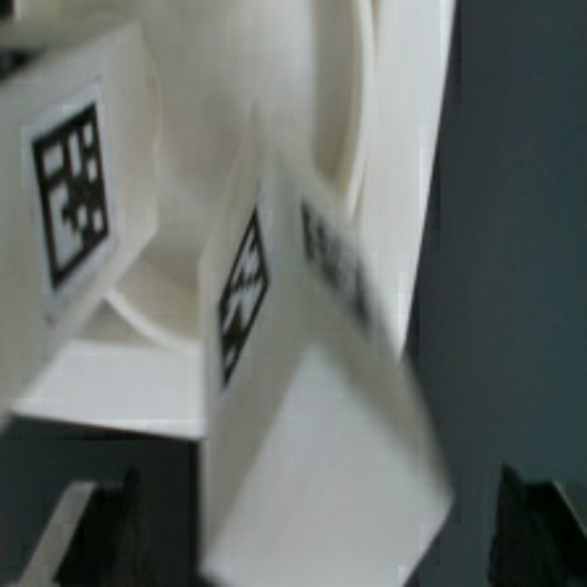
The surface at (192, 514) or the tagged block leg at pixel (294, 394), farther from camera?
A: the surface at (192, 514)
B: the tagged block leg at pixel (294, 394)
Answer: A: the surface at (192, 514)
Estimate how far from the lens the round seat at pixel (224, 132) is.
A: 0.143 m
B: 0.074 m
Answer: A: 0.143 m
Can you estimate how far the tagged block leg at pixel (294, 394) is from the surface at (221, 360)?
A: 0.048 m
B: 0.033 m
Answer: B: 0.033 m
am i right that the surface at (265, 210) is further from camera than the surface at (3, 493)
A: Yes
B: No
Answer: B: No
